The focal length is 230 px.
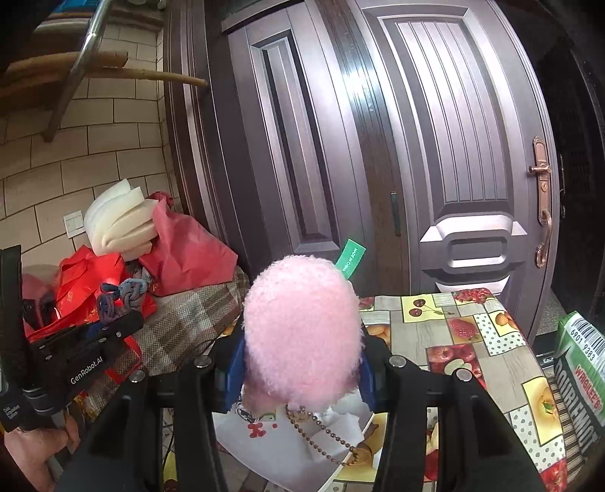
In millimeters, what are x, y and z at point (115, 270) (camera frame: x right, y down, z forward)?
(-482, 37, 468)

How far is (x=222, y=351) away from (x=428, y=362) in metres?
0.493

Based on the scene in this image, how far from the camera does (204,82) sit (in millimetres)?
678

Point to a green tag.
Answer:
(352,259)

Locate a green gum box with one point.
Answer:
(579, 363)

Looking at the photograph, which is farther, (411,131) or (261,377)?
(411,131)

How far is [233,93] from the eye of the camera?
33.28 inches

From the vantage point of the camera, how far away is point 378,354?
0.082 m

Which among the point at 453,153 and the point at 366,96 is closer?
the point at 366,96

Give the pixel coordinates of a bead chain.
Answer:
(332, 438)

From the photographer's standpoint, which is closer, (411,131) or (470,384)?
(470,384)

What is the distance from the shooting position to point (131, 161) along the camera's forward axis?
0.762 m

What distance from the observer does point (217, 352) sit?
8.1 centimetres

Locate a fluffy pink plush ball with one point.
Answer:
(301, 329)

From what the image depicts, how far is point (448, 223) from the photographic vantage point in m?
0.758

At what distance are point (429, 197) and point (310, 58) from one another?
2.406ft

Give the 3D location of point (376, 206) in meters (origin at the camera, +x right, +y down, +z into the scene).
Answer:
(0.251, -0.162, 0.717)

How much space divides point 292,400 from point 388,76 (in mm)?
976

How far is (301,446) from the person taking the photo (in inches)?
11.66

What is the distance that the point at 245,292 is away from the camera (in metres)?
0.893

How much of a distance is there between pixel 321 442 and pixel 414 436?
350 mm
